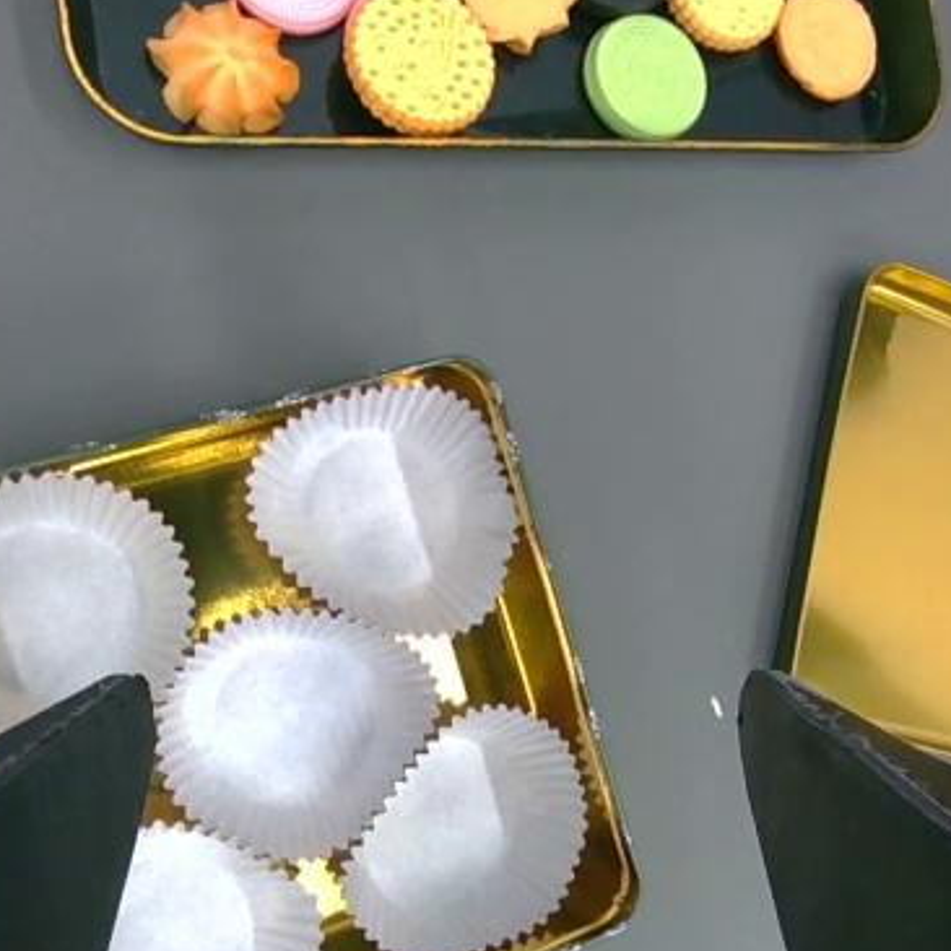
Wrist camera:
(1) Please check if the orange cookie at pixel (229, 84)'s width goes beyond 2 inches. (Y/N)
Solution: N
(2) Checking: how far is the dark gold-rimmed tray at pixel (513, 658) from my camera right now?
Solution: 12.3 inches
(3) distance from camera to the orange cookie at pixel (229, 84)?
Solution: 12.0 inches
